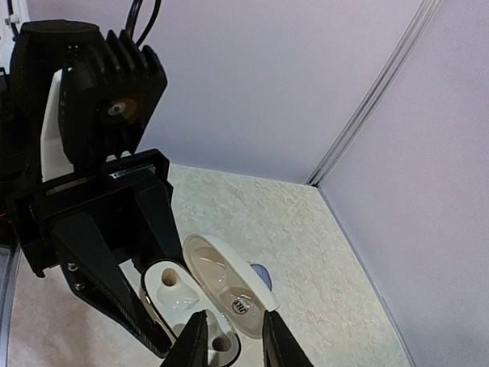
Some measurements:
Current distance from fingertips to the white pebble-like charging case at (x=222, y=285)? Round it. 2 centimetres
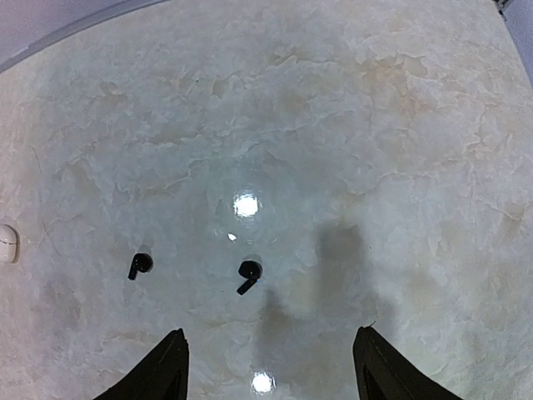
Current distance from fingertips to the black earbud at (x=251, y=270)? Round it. 14 centimetres
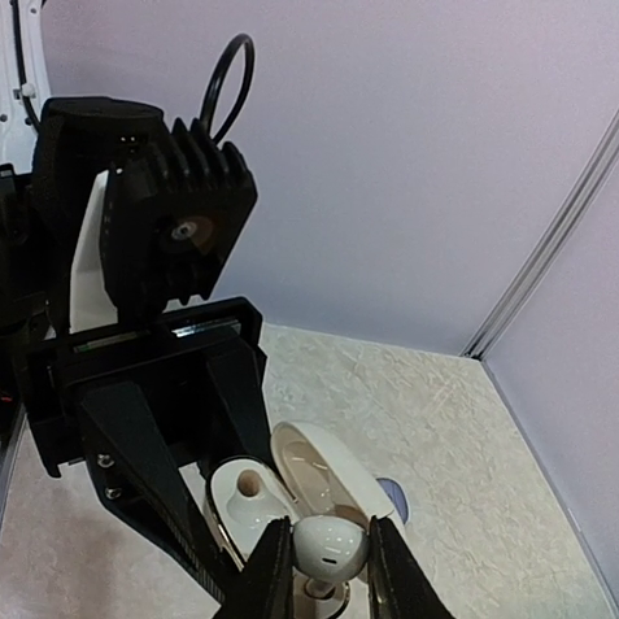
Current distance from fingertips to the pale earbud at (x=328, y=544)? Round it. 1 centimetre
